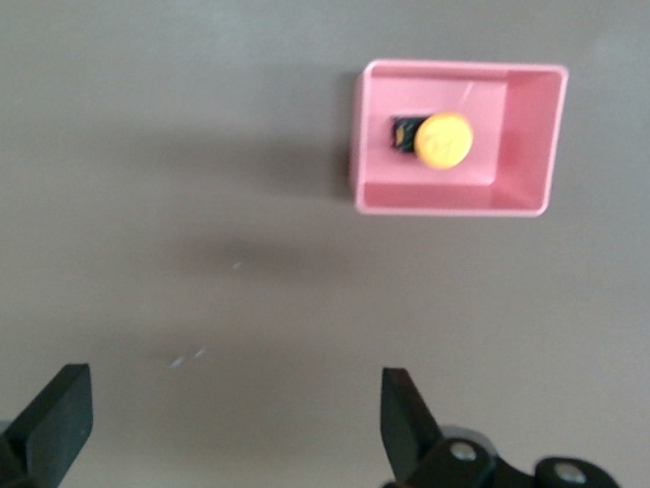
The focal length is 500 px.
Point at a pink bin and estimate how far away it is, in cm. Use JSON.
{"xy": [512, 102], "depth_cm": 40.6}
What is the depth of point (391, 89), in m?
0.411
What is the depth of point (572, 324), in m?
0.468
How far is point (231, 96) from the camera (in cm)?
40.9
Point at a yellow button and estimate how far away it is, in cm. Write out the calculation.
Position in the image: (444, 138)
Edge pixels: (422, 161), (464, 118)
Size in the image = √((464 − 422)² + (161 − 118)²) = 60 px
Physical size ≈ 4.1 cm
Distance from the camera = focal length × physical size / size in the image = 500 × 4.1 / 60 = 34.2 cm
